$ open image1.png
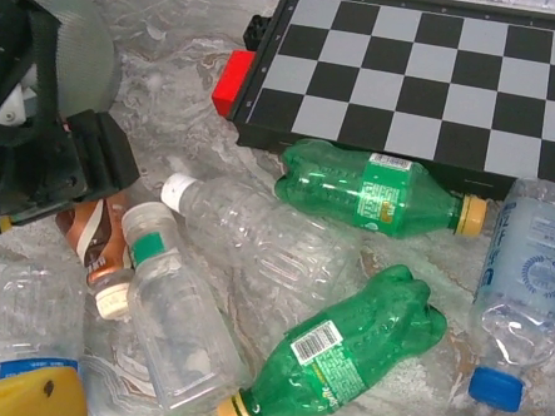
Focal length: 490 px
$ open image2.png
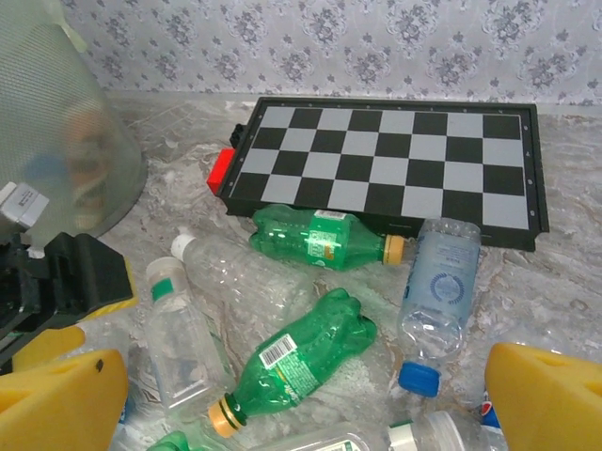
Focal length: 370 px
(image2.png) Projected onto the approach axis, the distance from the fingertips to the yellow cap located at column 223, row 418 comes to 13.9 centimeters.
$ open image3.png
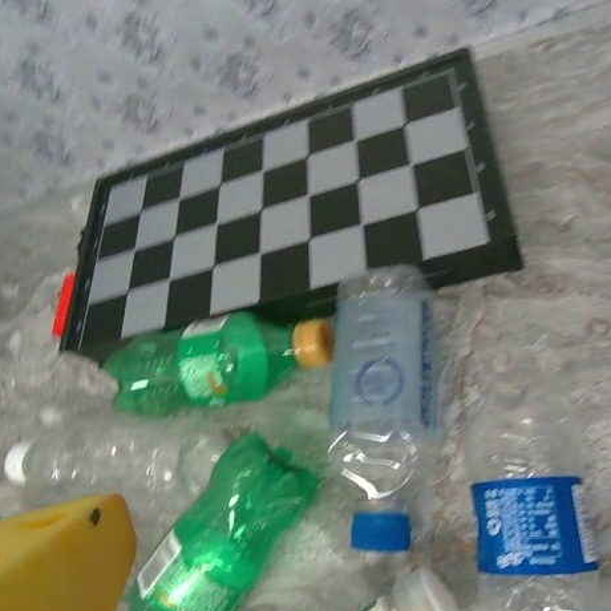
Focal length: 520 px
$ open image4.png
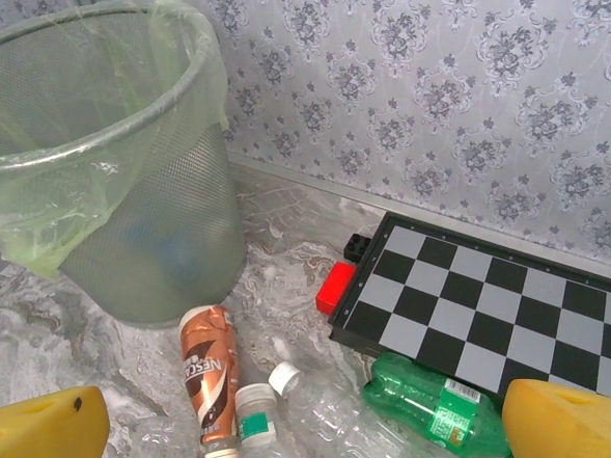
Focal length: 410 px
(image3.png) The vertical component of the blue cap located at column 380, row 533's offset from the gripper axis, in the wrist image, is 14.4 centimeters down.
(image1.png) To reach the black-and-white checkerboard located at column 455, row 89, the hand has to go right.
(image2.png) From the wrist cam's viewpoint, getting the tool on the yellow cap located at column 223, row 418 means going down.
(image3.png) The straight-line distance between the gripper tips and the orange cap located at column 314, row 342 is 23.8 centimeters.
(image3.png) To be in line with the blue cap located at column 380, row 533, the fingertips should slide 0.1 centimeters left.
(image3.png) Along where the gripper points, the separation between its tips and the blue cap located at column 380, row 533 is 12.7 centimeters.
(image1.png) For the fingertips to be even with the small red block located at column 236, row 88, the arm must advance 38.2 centimeters.
